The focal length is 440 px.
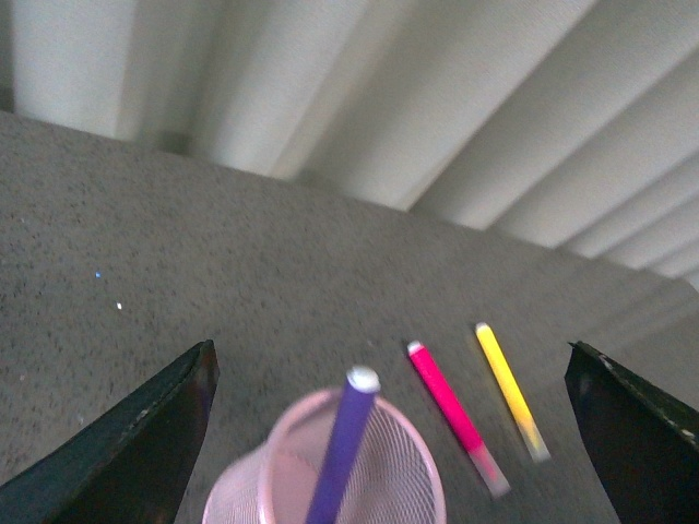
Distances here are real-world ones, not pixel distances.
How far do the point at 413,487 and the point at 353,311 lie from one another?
0.186 metres

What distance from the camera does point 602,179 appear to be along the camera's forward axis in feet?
1.861

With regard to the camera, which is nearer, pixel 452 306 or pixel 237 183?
pixel 237 183

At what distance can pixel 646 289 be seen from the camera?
0.770 metres

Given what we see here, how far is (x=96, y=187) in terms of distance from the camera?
0.319 m

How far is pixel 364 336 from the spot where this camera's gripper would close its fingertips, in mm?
269

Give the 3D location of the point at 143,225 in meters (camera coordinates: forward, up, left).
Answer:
(0.320, 0.032, 0.152)

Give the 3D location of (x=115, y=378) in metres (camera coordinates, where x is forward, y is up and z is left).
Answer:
(0.249, -0.063, 0.134)

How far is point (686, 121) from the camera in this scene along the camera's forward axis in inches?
19.61

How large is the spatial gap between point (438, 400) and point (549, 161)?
1.038 feet

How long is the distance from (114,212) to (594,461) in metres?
0.324

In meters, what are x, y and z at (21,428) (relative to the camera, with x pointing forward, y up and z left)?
(0.213, -0.079, 0.162)

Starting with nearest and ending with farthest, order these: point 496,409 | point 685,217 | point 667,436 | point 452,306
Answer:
point 667,436 < point 496,409 < point 452,306 < point 685,217

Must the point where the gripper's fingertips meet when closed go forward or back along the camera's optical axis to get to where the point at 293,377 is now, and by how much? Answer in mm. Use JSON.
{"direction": "forward", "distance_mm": 207}

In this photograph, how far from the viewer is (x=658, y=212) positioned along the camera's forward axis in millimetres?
652

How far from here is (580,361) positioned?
0.096 m

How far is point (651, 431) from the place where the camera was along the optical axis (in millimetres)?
75

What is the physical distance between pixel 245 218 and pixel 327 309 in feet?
0.349

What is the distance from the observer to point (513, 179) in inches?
20.77

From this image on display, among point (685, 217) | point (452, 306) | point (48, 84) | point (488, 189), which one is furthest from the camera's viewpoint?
point (685, 217)

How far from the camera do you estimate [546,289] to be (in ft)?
1.928

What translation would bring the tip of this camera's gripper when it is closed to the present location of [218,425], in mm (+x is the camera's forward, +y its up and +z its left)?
(161, -73, 88)

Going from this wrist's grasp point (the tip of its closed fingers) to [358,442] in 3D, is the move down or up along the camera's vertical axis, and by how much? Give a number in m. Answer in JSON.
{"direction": "down", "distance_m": 0.054}

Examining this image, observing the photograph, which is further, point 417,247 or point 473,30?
point 417,247

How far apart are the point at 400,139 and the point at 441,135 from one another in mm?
42

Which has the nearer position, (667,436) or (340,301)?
(667,436)

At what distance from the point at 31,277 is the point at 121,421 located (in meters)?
0.241
